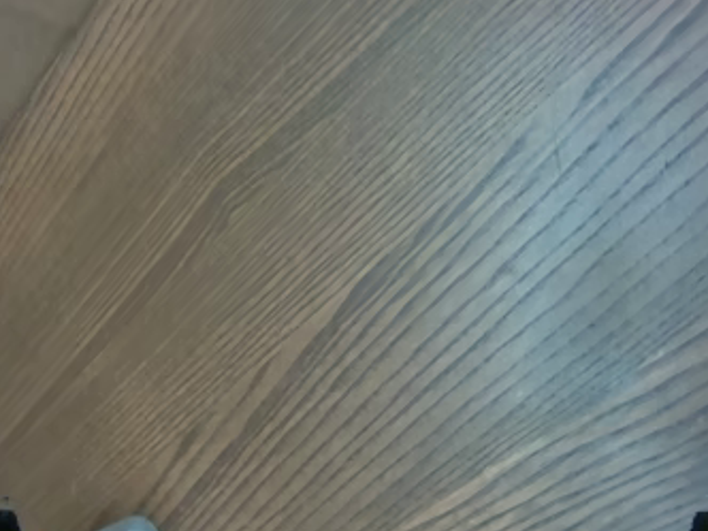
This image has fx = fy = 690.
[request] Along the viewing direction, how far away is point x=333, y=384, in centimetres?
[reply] 38.8
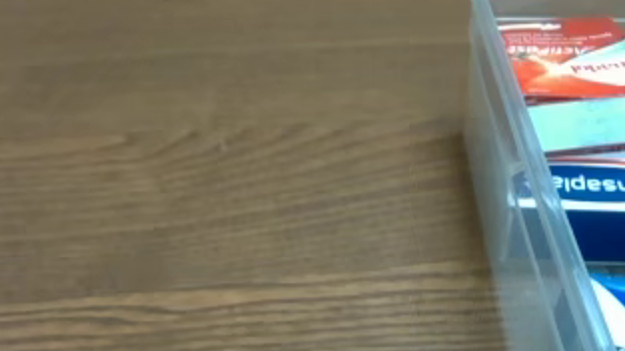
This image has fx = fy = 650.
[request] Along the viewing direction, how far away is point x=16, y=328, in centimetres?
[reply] 28.6
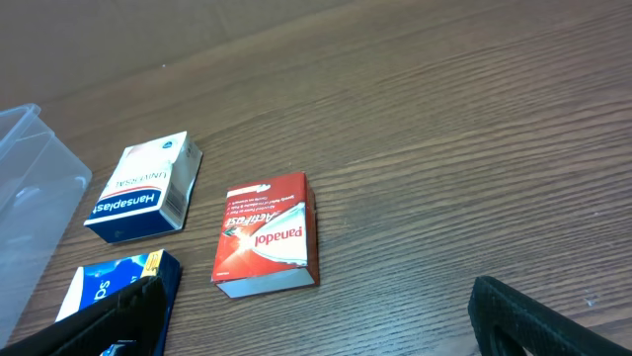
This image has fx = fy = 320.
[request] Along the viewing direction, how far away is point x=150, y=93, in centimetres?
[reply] 51.3
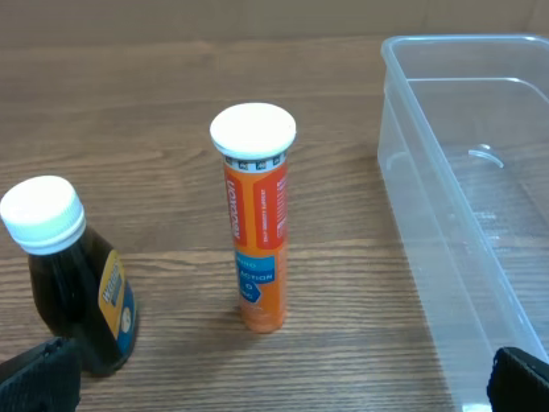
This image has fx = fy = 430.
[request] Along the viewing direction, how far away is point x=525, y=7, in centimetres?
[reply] 56.2
